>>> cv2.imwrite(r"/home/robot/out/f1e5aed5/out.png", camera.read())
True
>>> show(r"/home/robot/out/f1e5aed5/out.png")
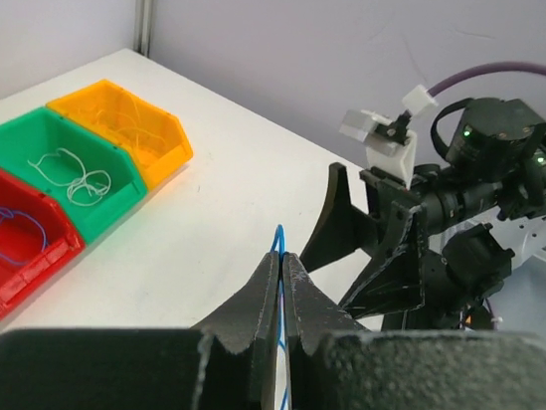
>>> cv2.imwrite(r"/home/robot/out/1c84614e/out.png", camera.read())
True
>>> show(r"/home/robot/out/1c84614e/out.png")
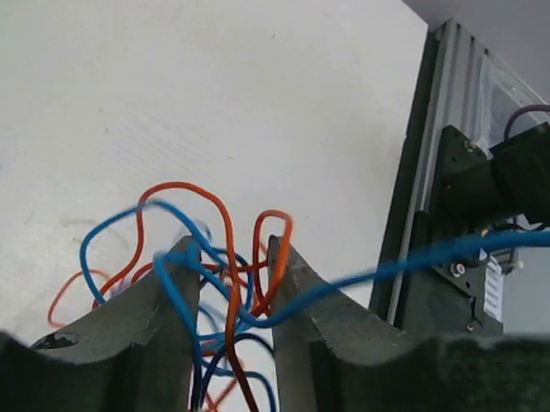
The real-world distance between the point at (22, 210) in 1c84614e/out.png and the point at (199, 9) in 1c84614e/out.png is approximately 9.7 inches.
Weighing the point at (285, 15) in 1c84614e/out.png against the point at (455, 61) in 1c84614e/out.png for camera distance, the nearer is the point at (285, 15) in 1c84614e/out.png.
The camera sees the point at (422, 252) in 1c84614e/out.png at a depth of 19.2 inches.
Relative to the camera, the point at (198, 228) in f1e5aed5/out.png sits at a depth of 22.9 inches.
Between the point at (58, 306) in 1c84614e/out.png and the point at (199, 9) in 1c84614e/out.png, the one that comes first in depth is the point at (58, 306) in 1c84614e/out.png.
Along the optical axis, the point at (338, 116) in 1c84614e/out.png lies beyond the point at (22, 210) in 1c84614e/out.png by 8.0 inches.
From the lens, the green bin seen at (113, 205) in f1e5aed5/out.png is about 20.2 inches away.
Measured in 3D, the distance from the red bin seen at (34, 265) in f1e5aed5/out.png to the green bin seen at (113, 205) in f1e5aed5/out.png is 4.9 inches.
